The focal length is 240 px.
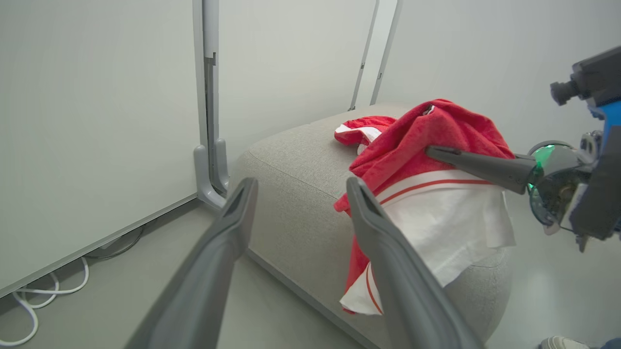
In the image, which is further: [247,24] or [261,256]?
[247,24]

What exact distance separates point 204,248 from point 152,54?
616 millimetres

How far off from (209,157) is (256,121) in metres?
0.220

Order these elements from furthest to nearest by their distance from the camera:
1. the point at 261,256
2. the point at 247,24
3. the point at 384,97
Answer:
1. the point at 384,97
2. the point at 247,24
3. the point at 261,256

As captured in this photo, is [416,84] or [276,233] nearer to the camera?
[276,233]

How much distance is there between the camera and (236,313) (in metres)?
0.542

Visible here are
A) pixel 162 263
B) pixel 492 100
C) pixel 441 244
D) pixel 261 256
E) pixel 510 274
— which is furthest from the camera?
pixel 492 100

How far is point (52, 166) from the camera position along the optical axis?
434mm

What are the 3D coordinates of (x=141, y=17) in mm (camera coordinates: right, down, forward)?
(-348, -314, 469)

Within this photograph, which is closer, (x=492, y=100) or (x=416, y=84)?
(x=492, y=100)

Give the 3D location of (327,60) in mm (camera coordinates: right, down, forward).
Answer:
(85, -517, 1121)

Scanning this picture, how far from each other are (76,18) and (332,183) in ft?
1.770

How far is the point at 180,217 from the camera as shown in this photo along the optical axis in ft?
2.562

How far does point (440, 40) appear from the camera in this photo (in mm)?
1179

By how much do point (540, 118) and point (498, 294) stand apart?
3.751ft

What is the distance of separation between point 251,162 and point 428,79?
1189mm

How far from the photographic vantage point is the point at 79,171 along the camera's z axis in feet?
1.562

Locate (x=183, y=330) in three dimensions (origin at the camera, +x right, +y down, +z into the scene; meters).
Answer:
(-0.028, 0.036, 0.050)

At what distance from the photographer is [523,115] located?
106.3 centimetres

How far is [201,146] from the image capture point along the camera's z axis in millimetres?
721

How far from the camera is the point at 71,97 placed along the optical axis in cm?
42.2

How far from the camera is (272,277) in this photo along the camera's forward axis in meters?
0.639

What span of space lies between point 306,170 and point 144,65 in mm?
433
